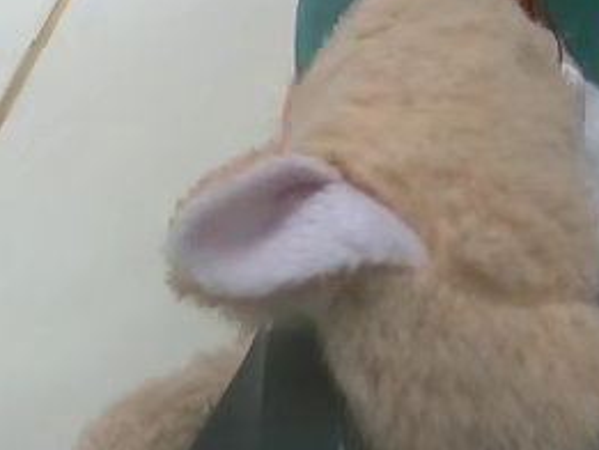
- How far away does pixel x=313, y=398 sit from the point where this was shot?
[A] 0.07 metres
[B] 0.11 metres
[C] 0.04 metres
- A
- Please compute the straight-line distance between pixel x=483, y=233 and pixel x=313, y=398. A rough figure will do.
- 0.02 metres
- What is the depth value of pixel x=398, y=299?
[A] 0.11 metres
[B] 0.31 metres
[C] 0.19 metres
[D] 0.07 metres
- D
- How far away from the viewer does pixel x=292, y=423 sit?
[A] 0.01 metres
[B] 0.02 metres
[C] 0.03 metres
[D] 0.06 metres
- D
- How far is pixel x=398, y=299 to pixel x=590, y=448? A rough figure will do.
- 0.02 metres
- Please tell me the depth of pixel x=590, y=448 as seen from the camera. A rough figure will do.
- 0.06 metres
